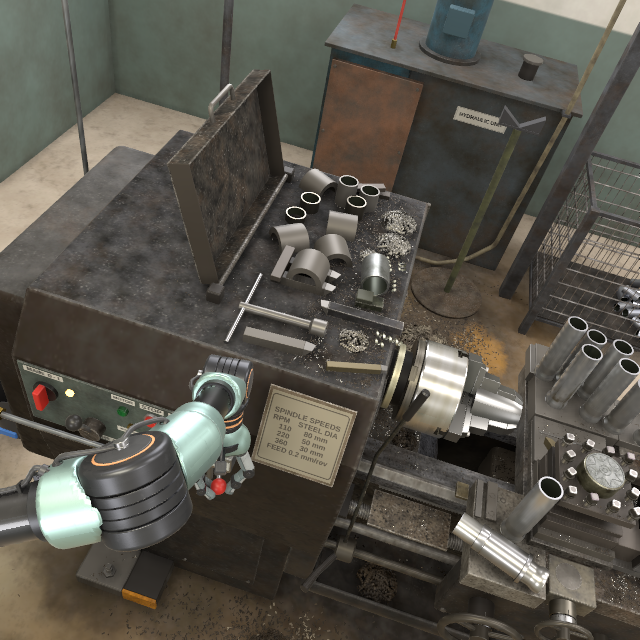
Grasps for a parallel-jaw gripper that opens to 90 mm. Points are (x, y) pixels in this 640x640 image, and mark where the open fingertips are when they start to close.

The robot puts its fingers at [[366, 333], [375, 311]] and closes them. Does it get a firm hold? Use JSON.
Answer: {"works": true}

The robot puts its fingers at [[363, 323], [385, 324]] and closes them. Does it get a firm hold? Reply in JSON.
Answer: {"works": false, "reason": "too_narrow"}

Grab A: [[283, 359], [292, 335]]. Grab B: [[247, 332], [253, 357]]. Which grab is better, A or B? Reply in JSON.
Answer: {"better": "A", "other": "off_balance"}

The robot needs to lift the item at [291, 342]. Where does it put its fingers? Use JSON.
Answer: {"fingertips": [[264, 355], [278, 331]]}

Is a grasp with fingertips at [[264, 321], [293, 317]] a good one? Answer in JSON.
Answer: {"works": false, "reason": "slips"}

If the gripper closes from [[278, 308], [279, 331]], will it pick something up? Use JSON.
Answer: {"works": true}

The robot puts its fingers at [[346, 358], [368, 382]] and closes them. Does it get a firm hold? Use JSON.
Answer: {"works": true}

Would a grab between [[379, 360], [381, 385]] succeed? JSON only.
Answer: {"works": false, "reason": "off_balance"}

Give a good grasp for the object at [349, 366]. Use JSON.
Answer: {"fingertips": [[356, 357], [356, 382]]}

